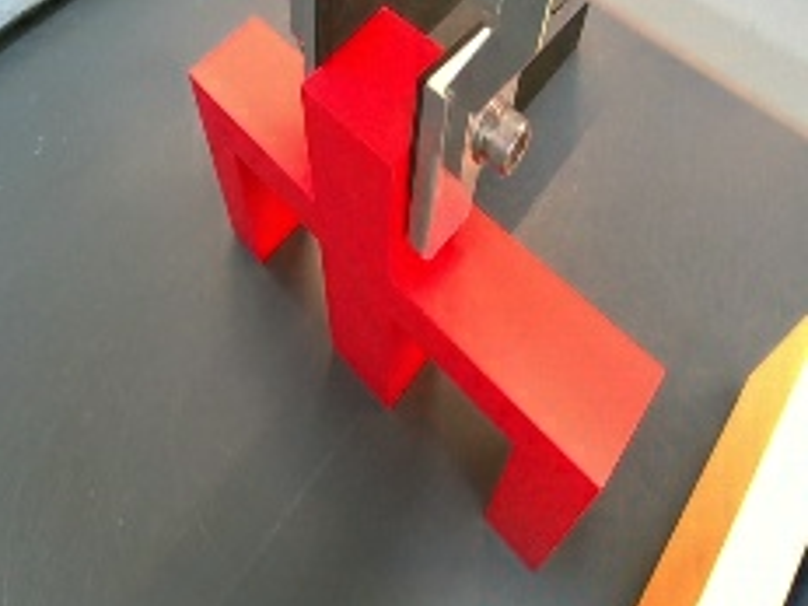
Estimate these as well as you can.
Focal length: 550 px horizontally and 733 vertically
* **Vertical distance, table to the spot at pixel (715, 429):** 0mm
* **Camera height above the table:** 189mm
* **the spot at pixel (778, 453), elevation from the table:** 54mm
